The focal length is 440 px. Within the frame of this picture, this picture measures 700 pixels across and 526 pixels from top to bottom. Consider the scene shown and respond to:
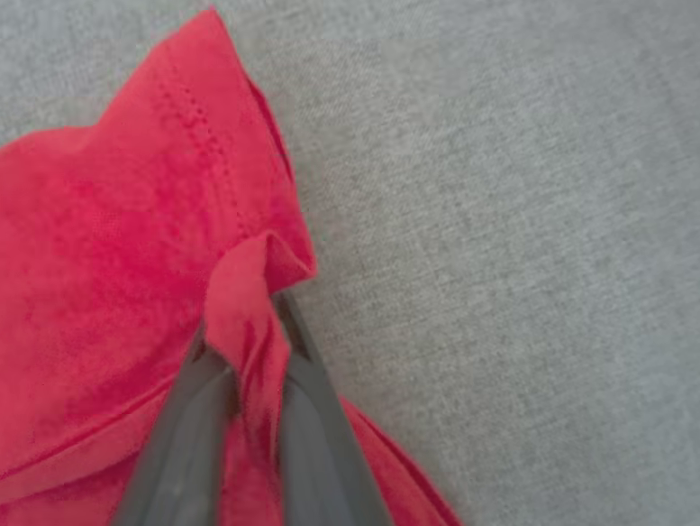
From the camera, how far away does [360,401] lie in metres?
0.109

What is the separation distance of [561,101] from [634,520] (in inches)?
4.16

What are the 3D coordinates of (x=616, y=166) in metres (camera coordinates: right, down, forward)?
(0.066, -0.024, 0.124)

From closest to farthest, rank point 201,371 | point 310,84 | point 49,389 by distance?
1. point 201,371
2. point 49,389
3. point 310,84

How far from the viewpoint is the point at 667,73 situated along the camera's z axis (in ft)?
0.426

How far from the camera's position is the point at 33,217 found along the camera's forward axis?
0.100 metres

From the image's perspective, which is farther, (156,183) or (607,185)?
(607,185)

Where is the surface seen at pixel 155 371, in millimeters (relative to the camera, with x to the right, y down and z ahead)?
(-47, 26, 101)

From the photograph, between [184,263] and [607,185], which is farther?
[607,185]

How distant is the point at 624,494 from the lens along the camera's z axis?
11.7 centimetres

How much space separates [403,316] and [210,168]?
0.192 ft

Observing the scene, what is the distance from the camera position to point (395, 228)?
11.5 cm

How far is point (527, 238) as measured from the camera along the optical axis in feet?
0.390

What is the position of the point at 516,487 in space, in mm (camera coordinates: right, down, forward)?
(40, 55, 113)

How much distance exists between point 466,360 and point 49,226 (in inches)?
4.30

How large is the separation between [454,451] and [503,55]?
101mm

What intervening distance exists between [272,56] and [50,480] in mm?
124

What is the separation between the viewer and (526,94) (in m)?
0.124

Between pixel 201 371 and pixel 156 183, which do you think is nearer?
pixel 201 371

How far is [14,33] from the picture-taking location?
11.2 cm

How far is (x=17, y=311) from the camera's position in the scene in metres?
0.097

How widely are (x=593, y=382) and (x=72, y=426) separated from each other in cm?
12.9

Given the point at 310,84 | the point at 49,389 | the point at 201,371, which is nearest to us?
the point at 201,371
